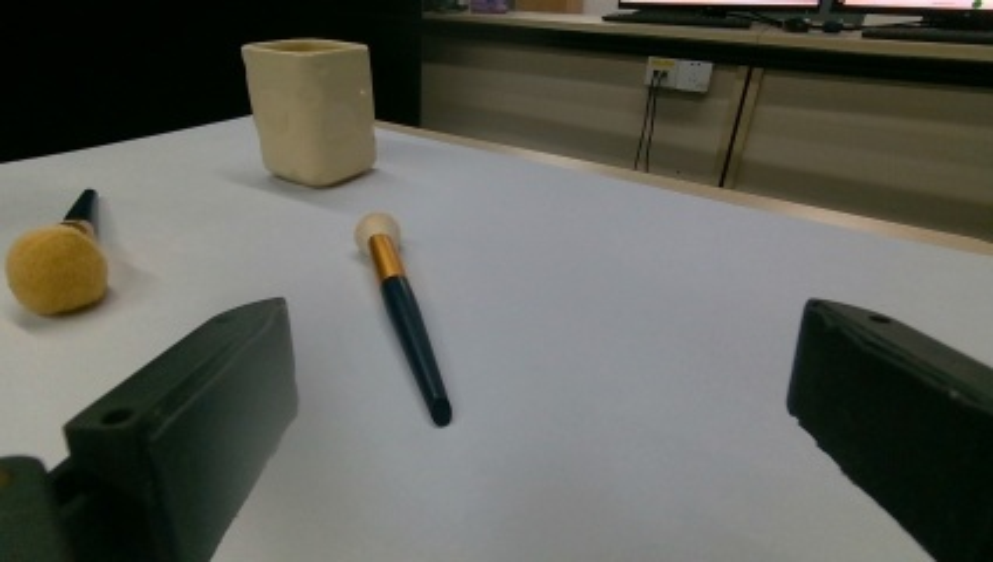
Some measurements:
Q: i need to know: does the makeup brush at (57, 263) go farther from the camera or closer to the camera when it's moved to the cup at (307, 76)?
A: Farther
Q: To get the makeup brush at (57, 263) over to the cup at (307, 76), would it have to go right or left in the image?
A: Right
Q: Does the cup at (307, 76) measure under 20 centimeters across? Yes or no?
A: Yes
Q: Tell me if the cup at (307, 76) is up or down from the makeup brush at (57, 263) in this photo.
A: Up
